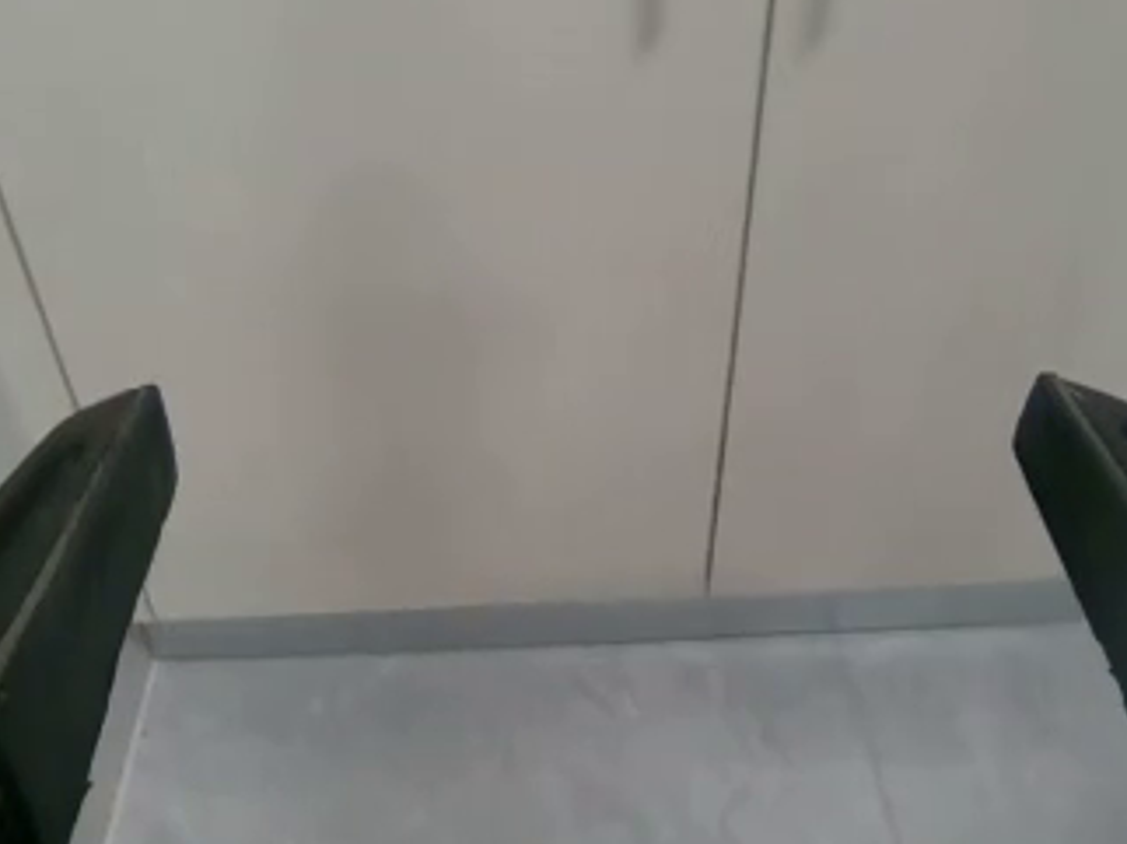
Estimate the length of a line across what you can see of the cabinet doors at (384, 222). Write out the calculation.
Physical span ≈ 38.4 cm
Endpoints: (29, 222), (740, 222)
Span in pixels = 740 - 29 = 711 px
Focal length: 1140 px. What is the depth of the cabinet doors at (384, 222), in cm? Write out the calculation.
Depth = focal length × physical span / span in pixels = 1140 × 38.4 / 711 = 61.6 cm
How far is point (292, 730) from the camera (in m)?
0.872
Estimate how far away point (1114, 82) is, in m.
0.583
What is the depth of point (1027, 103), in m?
0.588
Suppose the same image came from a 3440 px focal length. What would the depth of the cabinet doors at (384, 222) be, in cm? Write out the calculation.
Depth = focal length × physical span / span in pixels = 3440 × 38.4 / 711 = 185.8 cm
